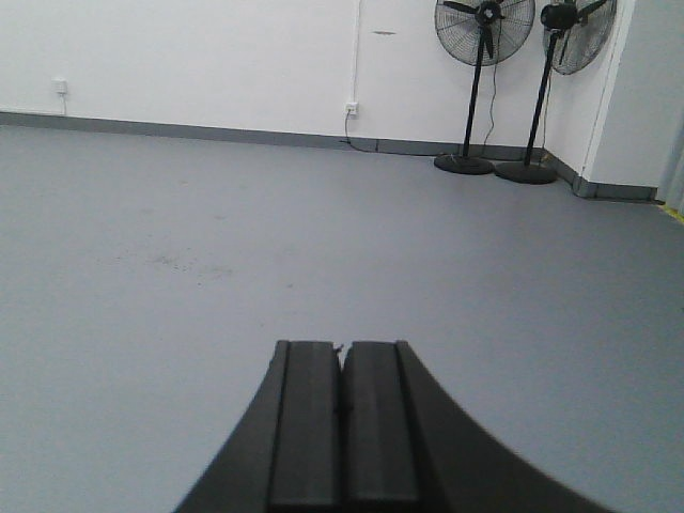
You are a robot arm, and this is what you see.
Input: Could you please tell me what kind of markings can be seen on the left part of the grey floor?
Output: Faint brownish smudges
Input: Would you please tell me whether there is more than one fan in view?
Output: Yes, there are two pedestal fans near the back wall.
Input: the depth at the white wall at column 215, row 53, in m? No need to be exact. Format: JSON
Output: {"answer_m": 3.6}
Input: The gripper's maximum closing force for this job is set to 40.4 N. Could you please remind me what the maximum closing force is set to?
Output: 40.4 N
Input: Which of the point at column 428, row 57 or the point at column 130, row 224 is the shorter distance from the camera? Format: JSON
Output: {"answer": "point at column 130, row 224"}
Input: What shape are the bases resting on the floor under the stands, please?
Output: Round and flat
